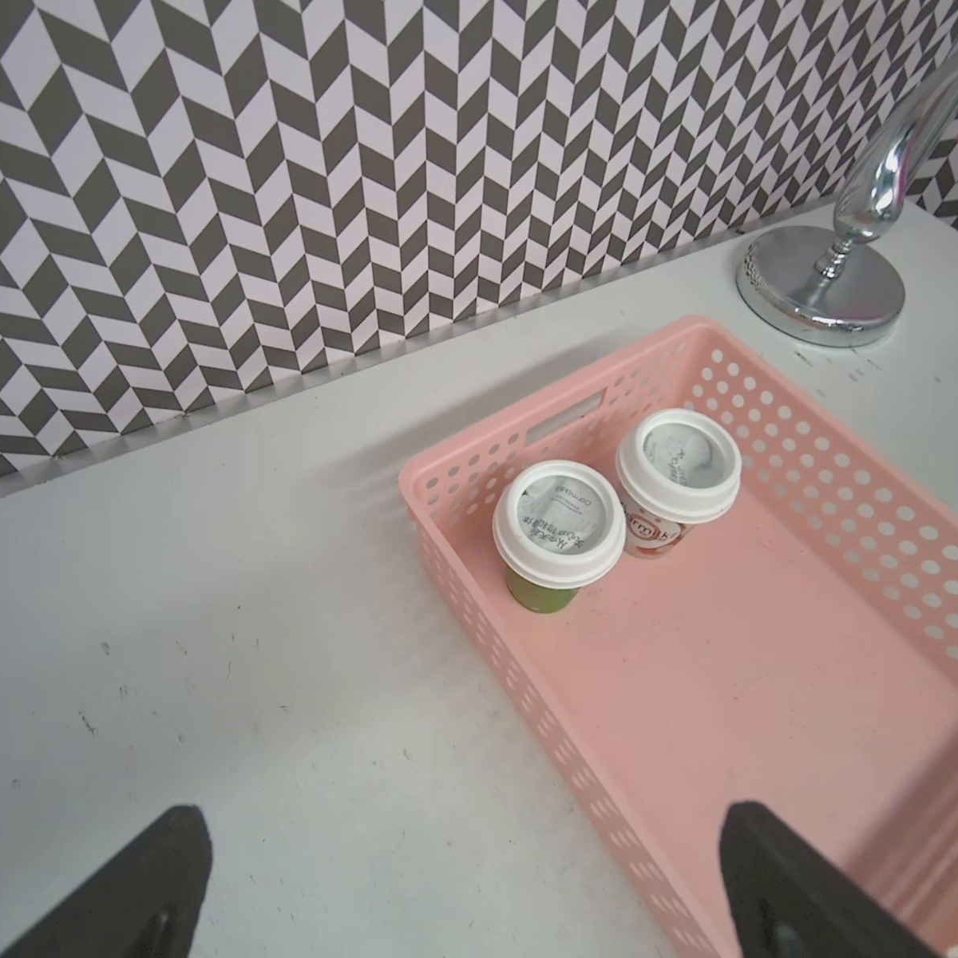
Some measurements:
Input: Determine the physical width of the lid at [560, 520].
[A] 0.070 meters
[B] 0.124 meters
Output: A
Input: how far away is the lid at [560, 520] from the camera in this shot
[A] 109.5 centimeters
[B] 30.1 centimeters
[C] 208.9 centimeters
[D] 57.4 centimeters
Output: B
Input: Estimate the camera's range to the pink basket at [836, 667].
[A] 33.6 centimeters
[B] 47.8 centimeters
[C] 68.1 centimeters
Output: A
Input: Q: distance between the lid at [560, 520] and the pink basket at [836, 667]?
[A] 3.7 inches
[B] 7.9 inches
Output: B
